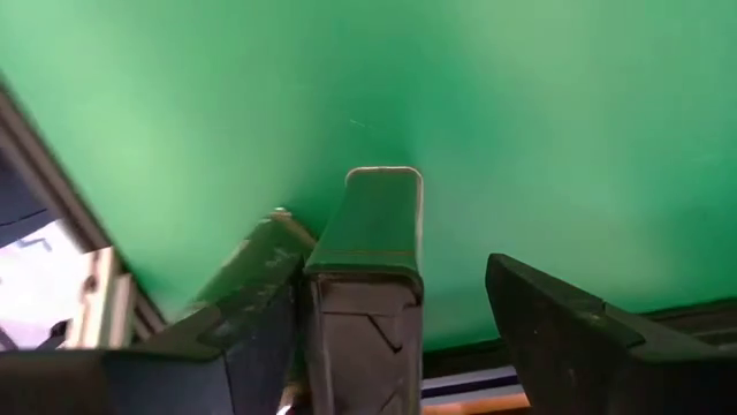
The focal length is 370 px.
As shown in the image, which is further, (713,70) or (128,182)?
(128,182)

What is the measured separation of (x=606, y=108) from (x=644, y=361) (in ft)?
0.43

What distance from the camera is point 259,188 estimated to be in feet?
0.64

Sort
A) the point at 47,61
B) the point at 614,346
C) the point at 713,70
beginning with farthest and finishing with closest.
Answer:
the point at 47,61 > the point at 713,70 > the point at 614,346

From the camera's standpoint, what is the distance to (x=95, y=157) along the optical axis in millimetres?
201

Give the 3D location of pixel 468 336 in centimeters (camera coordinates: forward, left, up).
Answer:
(21.1, -5.7, -7.2)

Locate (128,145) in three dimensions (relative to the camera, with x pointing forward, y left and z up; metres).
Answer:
(0.195, 0.126, 0.033)

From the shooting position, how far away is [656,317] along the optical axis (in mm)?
182

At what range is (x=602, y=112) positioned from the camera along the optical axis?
152 millimetres

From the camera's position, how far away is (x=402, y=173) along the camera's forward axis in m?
0.17

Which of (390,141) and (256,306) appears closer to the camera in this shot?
(256,306)

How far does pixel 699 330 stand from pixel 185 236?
0.874 ft

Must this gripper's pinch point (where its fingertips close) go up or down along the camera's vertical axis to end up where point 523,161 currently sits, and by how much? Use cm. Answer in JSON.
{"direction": "up", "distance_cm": 3.9}

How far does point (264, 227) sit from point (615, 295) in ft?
0.57

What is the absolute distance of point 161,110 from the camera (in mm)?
183

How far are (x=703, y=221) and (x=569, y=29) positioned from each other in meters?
0.10

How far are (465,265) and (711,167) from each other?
4.34 inches

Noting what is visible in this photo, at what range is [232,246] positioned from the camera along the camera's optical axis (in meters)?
0.21

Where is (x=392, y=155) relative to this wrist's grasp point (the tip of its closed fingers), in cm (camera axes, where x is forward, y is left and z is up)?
(6.5, -0.1, 4.3)

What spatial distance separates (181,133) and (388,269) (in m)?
0.15

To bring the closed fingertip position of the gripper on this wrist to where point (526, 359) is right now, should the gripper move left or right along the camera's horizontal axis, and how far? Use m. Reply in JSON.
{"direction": "right", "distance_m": 0.025}

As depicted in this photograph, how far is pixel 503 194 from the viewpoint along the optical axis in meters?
0.17

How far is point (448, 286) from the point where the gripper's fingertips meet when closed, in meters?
0.10

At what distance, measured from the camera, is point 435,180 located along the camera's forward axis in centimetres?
17.6

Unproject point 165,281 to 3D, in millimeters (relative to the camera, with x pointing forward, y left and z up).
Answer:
(233, 127, -46)

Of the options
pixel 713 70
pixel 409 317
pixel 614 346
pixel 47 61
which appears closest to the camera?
pixel 614 346

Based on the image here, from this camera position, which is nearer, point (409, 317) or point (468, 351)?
point (409, 317)
